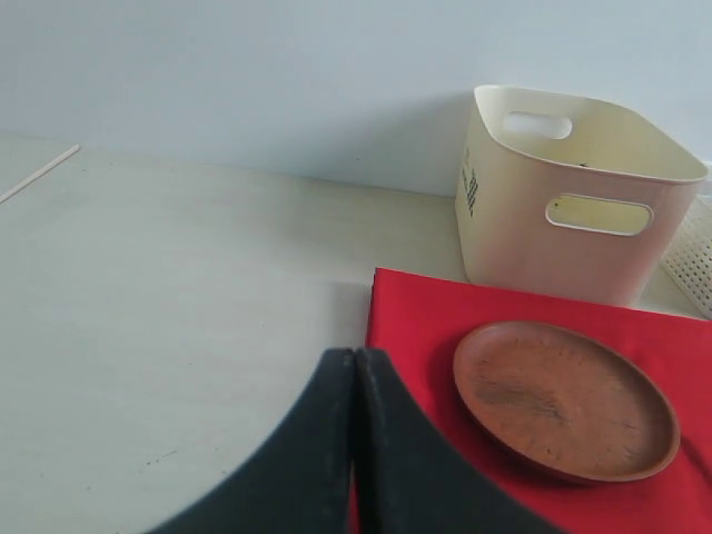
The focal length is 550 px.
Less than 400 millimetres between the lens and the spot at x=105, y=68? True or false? false
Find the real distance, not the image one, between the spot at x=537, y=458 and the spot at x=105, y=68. 615 millimetres
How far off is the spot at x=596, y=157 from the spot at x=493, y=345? 336 millimetres
